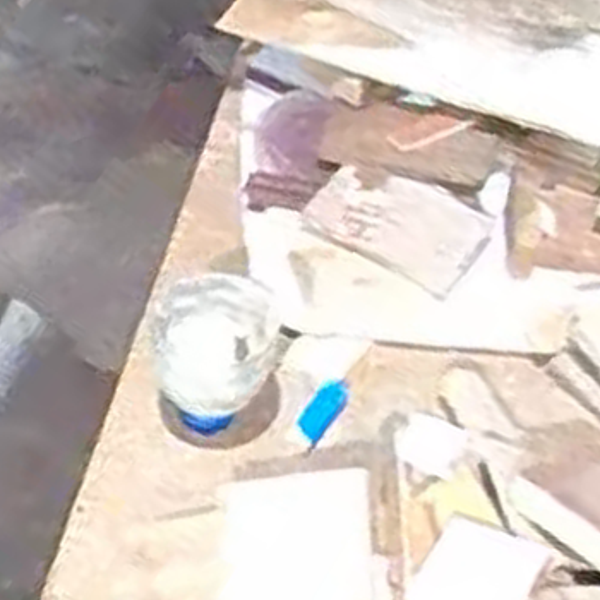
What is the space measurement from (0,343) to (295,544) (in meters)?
1.13

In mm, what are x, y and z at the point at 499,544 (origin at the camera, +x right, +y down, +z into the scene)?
(96, 118, 638)

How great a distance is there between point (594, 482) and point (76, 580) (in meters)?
0.27

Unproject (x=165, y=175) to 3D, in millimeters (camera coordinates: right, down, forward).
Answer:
(-195, -180, 1878)

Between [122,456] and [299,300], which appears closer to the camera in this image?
[122,456]

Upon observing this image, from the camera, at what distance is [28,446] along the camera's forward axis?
159.8 cm

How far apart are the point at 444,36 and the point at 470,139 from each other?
0.239ft

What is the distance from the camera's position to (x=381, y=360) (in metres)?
0.76

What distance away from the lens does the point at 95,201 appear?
1873 mm

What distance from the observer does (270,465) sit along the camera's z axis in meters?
0.70

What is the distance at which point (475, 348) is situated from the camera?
771 mm

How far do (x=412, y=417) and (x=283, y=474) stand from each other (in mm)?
88

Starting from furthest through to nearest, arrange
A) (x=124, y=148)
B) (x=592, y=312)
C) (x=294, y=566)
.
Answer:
(x=124, y=148) → (x=592, y=312) → (x=294, y=566)

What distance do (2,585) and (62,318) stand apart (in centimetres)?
40.5

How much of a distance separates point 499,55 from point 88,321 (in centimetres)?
101.2

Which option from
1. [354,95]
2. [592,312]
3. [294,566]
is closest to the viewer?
[294,566]

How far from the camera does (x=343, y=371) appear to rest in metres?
0.76

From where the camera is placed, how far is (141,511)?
2.249 feet

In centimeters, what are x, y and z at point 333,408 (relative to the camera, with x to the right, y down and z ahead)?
(1.8, 6.0, 71.7)

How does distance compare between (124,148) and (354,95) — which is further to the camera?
(124,148)

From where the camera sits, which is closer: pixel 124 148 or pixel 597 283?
pixel 597 283

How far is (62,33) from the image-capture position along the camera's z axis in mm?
2002

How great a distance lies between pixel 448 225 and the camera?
2.706 ft
